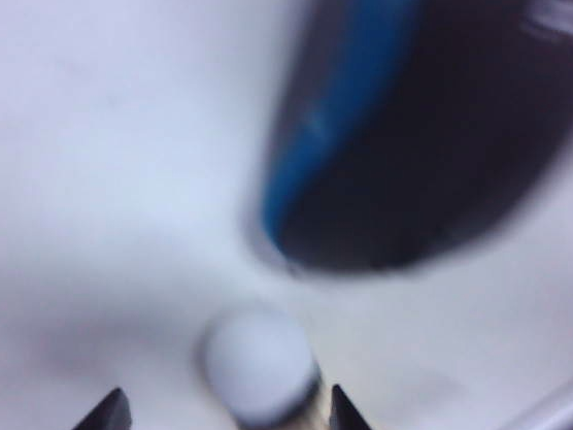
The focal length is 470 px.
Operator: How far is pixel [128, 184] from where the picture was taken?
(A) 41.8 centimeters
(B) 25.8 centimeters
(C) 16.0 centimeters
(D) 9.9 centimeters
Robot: (D) 9.9 centimeters
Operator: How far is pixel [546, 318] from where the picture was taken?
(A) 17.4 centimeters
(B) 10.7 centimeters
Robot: (A) 17.4 centimeters
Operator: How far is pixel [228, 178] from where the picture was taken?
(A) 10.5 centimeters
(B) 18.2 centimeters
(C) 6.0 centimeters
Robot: (A) 10.5 centimeters
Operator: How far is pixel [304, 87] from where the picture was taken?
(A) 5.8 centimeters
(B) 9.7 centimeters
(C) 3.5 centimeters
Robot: (B) 9.7 centimeters
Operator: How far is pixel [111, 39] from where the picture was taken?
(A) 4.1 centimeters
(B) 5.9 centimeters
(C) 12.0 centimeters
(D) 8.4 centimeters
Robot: (D) 8.4 centimeters
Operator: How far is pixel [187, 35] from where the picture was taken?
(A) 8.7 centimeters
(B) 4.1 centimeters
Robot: (A) 8.7 centimeters
